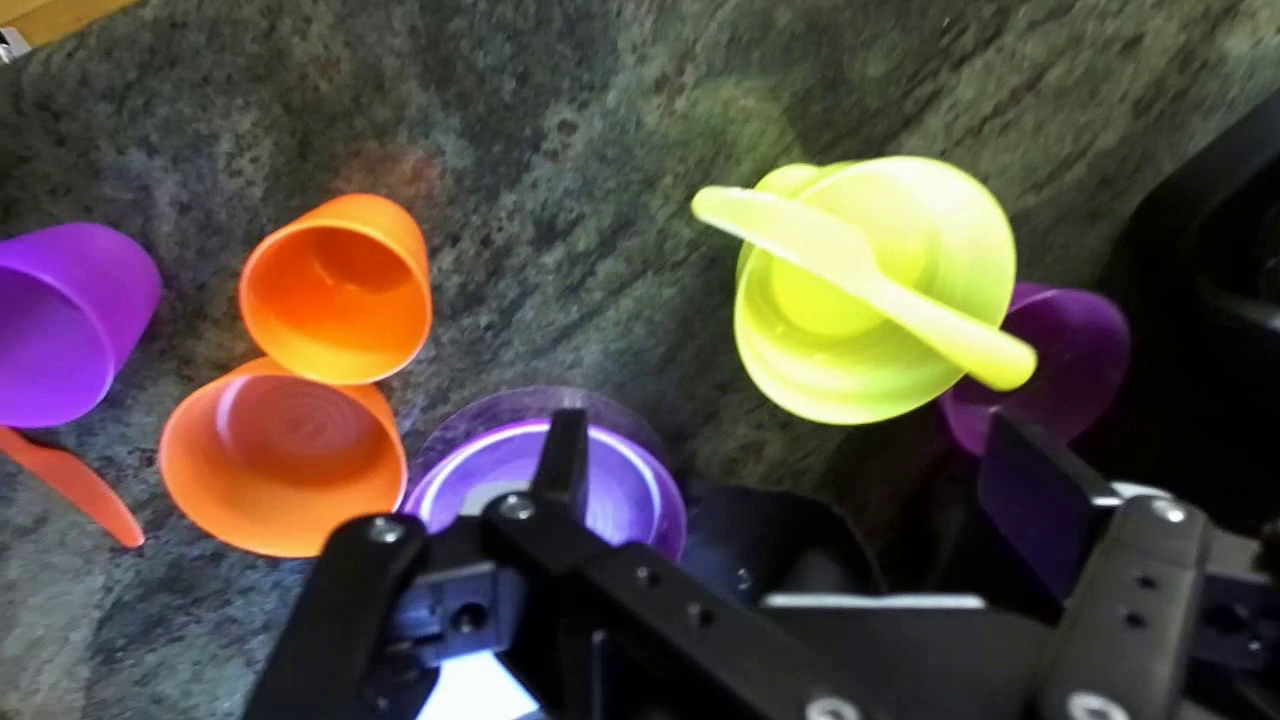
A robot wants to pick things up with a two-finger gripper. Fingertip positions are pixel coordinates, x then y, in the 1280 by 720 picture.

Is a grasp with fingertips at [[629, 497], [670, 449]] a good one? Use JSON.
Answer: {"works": false, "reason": "slips"}

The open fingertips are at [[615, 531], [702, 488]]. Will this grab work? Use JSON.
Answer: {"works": false, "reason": "slips"}

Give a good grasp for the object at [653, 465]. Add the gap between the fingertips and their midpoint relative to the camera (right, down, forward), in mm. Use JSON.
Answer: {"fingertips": [[614, 494], [691, 458]], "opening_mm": 56, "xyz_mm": [5, 75, 485]}

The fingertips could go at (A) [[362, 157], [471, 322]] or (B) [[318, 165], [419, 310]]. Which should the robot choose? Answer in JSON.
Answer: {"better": "B", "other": "slips"}

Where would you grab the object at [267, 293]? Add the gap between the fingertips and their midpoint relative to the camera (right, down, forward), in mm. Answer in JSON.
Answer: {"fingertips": [[280, 202], [448, 282]], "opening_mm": 90, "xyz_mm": [-146, -63, 386]}

